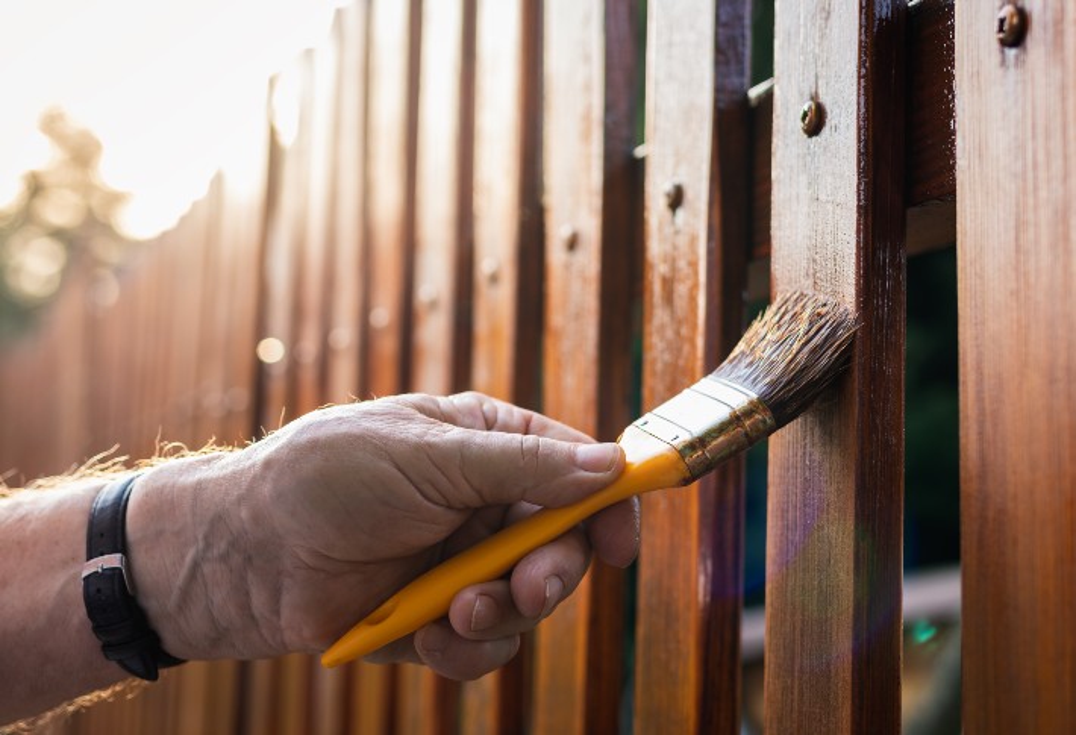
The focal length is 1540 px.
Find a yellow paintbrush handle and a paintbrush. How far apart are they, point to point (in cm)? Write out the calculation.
Yellow paintbrush handle: pixel (506, 552), depth ≈ 48.4 cm
Paintbrush: pixel (649, 452), depth ≈ 47.0 cm
Offset in the image plane ≈ 5.4 cm
Depth offset = 48.4 − 47.0 = 1.4 cm
Distance = √(offset in the image plane² + depth offset²) = √(5.4² + 1.4²) = 5.6 cm
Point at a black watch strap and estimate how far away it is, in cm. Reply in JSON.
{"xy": [118, 588], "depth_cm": 56.4}
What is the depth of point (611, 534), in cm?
50.9
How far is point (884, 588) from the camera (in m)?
0.448
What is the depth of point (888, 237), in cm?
45.4
